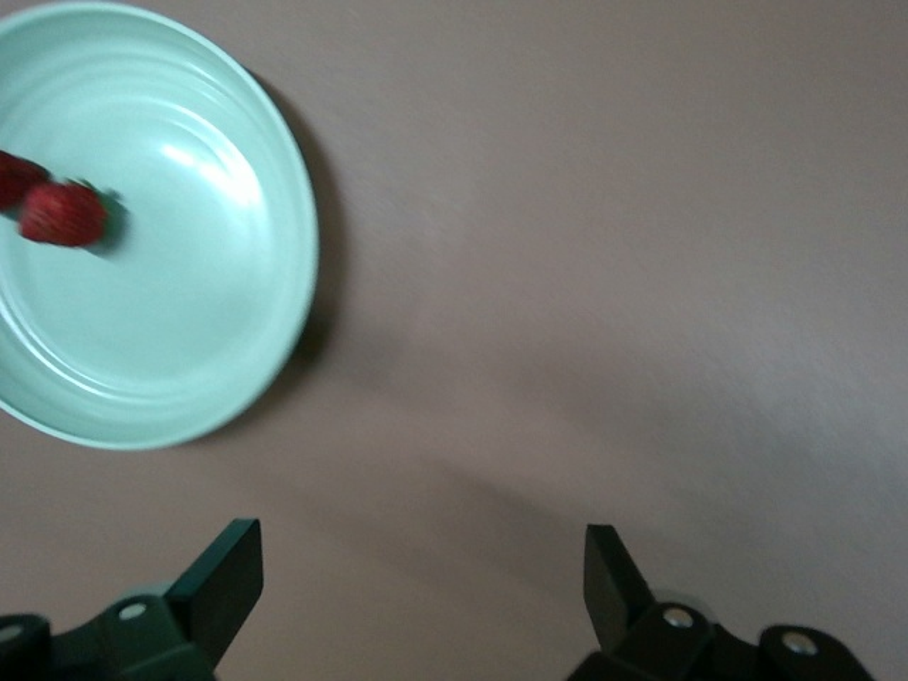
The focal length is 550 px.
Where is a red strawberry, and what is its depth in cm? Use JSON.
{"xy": [64, 213], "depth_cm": 24.5}
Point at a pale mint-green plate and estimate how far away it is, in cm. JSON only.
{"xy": [139, 339], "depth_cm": 27.1}
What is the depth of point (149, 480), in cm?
28.8
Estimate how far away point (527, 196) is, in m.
0.255
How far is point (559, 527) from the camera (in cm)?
27.5
